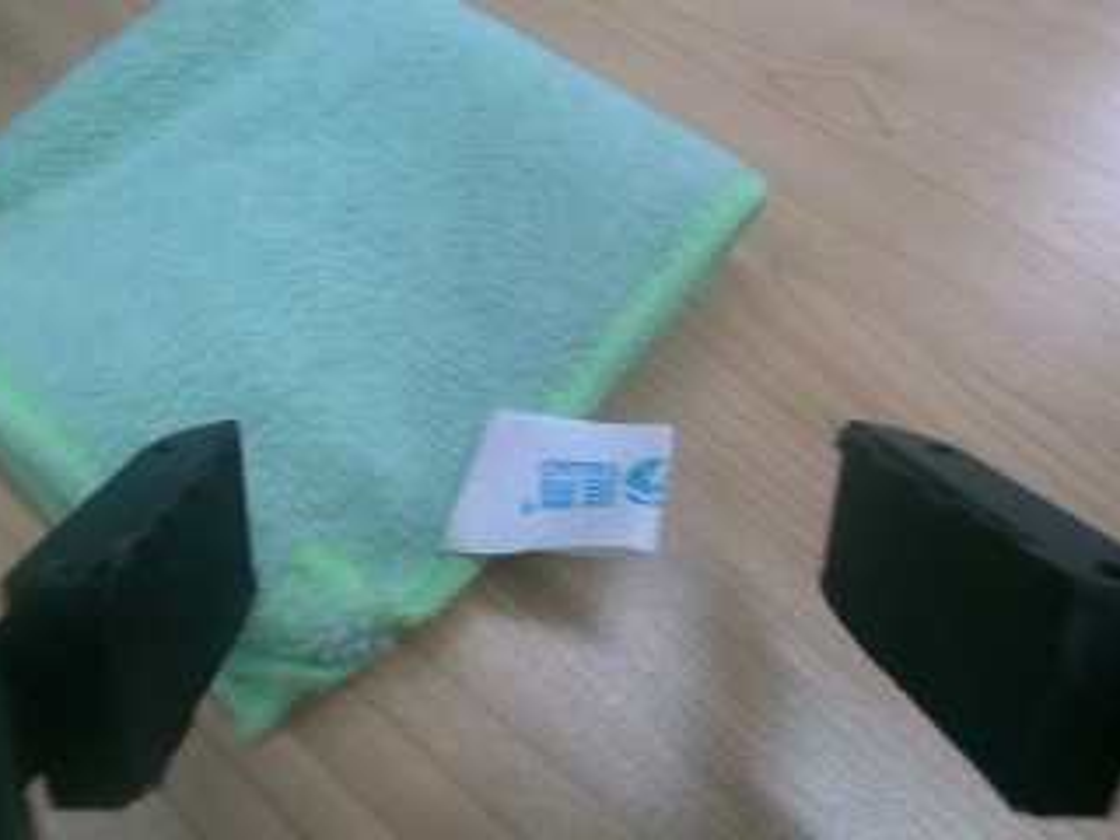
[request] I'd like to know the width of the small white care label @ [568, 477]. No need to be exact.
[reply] That'd be about 0.02m.
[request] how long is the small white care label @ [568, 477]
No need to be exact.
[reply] Probably 0.03m.
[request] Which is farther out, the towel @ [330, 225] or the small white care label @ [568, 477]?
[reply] The towel is further.
